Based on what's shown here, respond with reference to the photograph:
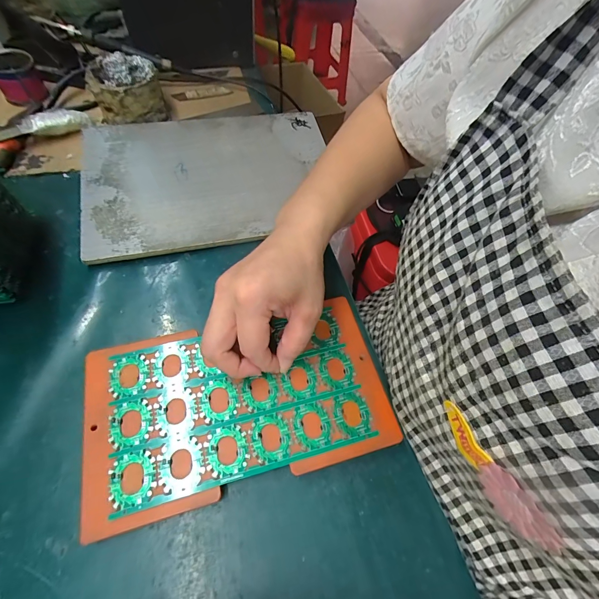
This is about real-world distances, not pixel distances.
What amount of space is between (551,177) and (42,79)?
63.5 centimetres

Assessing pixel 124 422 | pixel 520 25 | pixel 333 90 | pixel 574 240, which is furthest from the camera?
pixel 333 90

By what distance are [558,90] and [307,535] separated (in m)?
0.312

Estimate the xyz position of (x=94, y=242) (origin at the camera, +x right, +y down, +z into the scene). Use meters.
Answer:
(-0.213, -0.059, 0.336)

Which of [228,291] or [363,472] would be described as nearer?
[228,291]

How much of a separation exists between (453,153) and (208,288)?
24.7cm

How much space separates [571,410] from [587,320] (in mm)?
33

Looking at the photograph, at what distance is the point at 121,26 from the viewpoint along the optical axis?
473 mm

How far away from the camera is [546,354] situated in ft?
0.413

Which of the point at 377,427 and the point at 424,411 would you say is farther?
the point at 377,427

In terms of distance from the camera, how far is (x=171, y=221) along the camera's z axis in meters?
0.359

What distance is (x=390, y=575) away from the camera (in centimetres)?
22.8

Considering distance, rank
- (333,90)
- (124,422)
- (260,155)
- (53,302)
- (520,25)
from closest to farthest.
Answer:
(520,25) → (124,422) → (53,302) → (260,155) → (333,90)

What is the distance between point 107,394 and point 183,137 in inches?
12.60

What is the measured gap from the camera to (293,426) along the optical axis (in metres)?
0.259

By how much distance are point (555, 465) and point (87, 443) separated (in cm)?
29.0

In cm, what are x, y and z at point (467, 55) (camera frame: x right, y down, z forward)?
(12.2, -17.7, 23.4)

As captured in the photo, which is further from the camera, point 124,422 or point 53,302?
point 53,302

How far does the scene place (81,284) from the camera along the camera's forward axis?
327 millimetres

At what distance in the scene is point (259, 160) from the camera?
0.417m

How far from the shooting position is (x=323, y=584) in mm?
223

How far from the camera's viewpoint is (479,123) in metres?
0.184

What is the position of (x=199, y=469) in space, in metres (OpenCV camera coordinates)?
(-0.074, 0.126, 0.239)
